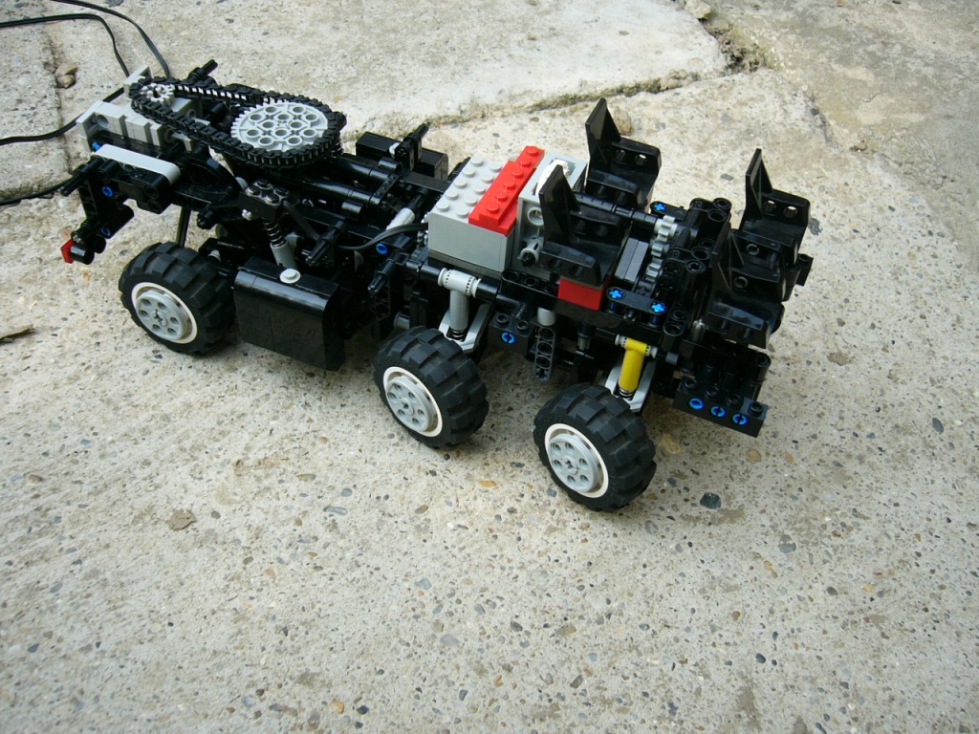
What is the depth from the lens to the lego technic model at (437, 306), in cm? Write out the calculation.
Opposite edges: (84, 141), (771, 363)
Physical size across the view ≈ 29.8 cm
Size in pixels = √((771 − 84)² + (363 − 141)²) = 722 px
Focal length ≈ 990 px
Distance = focal length × physical size ÷ size in pixels = 990 × 29.8 ÷ 722 = 40.9 cm
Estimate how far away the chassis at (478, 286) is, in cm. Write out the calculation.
Opposite edges: (79, 122), (774, 334)
Physical size across the view ≈ 30.0 cm
Size in pixels = √((774 − 79)² + (334 − 122)²) = 727 px
Distance = focal length × physical size ÷ size in pixels = 990 × 30.0 ÷ 727 = 40.9 cm
